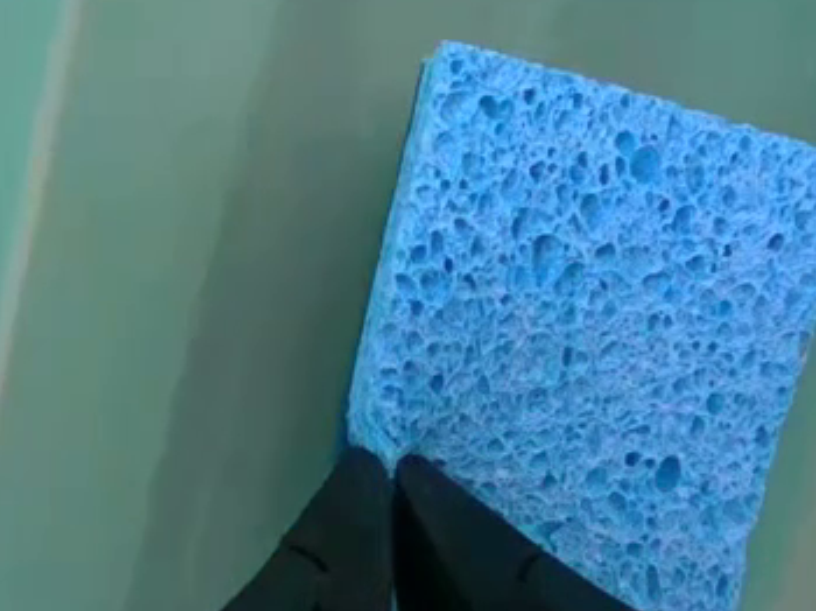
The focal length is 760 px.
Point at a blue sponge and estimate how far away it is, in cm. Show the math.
Position in the image: (614, 232)
Edge pixels: (375, 282), (790, 402)
Apparent span = √((790 - 375)² + (402 - 282)²) = 432 px
True span ≈ 6.3 cm
Depth = focal length · true span / apparent span = 760 · 6.3 / 432 = 11.1 cm
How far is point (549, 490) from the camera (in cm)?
10.7
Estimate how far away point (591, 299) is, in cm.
10.5
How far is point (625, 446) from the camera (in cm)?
10.7
